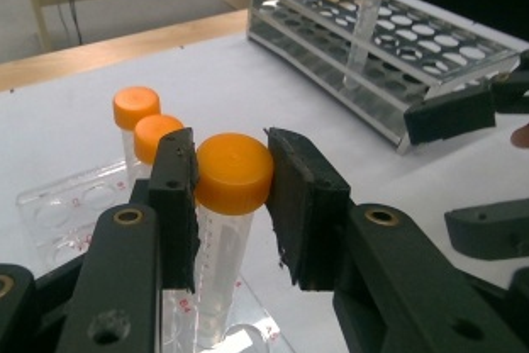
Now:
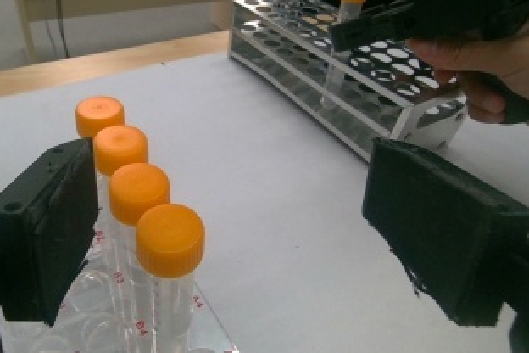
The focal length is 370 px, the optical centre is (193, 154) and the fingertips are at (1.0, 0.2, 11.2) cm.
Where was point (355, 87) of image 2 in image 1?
[378, 65]
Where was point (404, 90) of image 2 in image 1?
[430, 68]
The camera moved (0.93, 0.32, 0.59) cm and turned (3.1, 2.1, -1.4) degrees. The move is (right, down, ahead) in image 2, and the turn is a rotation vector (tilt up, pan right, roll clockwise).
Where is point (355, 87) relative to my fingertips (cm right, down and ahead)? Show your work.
In image 1: (378, 65)
Lens distortion: small
With the camera's turn undone = (378, 65) rotated by (-3.1, -2.1, 1.4) degrees = (361, 92)
Parallax in x = 361 - 355 = 6 px, too small to triangulate
Depth ≈ 32.9 cm
Right of the camera = (x - centre x) * depth / focal length = (355 - 193) * 32.9 / 370 = 14.4 cm
Down from the camera = (y - centre y) * depth / focal length = (87 - 154) * 32.9 / 370 = -6.0 cm
Offset = (right, down, depth) - fingertips = (14.4, -6.0, 32.9) - (1.0, 0.2, 11.2) = (13.4, -6.2, 21.7) cm
Between the fingers? no
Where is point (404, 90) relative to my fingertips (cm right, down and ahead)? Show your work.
In image 1: (430, 68)
Lens distortion: small
With the camera's turn undone = (430, 68) rotated by (-3.1, -2.1, 1.4) degrees = (411, 96)
Parallax in x = 411 - 404 = 7 px, too small to triangulate
Depth ≈ 28.0 cm
Right of the camera = (x - centre x) * depth / focal length = (404 - 193) * 28.0 / 370 = 16.0 cm
Down from the camera = (y - centre y) * depth / focal length = (90 - 154) * 28.0 / 370 = -4.8 cm
Offset = (right, down, depth) - fingertips = (16.0, -4.8, 28.0) - (1.0, 0.2, 11.2) = (15.0, -5.0, 16.8) cm
Between the fingers? no
